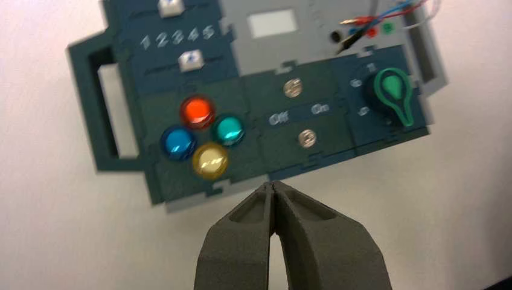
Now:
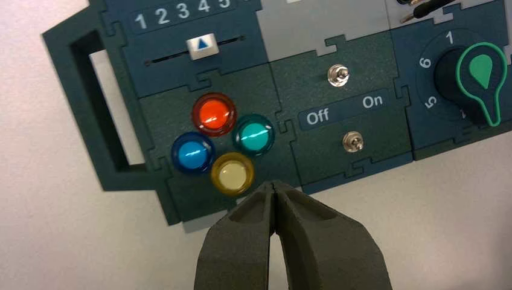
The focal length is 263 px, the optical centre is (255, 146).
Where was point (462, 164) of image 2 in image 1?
[404, 176]
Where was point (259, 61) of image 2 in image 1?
[234, 75]
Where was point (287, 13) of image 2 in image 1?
[254, 43]
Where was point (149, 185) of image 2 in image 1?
[139, 167]
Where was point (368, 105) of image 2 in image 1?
[317, 111]
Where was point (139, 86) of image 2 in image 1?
[139, 88]
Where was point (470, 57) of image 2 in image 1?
[383, 77]
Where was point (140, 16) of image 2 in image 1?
[146, 37]
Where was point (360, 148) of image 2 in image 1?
[313, 144]
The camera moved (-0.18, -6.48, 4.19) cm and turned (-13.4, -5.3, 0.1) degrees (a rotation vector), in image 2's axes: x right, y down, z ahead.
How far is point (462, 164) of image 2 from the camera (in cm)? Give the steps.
In image 1: (404, 176)
Lens distortion: small
With the camera's turn undone = (404, 176) rotated by (13.4, 5.3, -0.1) degrees = (438, 114)
Shift in y = 114 - 164 = -50 px
Pixels from centre = 114 - 146 = -32 px
Depth = (focal length * move down - pixels from centre * move ahead) / shift = (263 * (-6.48) - (-32) * 4.19) / (-50) = (-1704.24 - (-134.08)) / (-50) = -1570.16 / (-50) = 31.4 cm
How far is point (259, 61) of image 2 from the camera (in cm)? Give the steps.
In image 1: (234, 75)
Lens distortion: small
With the camera's turn undone = (234, 75) rotated by (13.4, 5.3, -0.1) degrees = (257, 4)
Shift in y = 4 - 61 = -57 px
Pixels from centre = 4 - 146 = -142 px
Depth = (focal length * move down - pixels from centre * move ahead) / shift = (263 * (-6.48) - (-142) * 4.19) / (-57) = (-1704.24 - (-594.98)) / (-57) = -1109.26 / (-57) = 19.5 cm
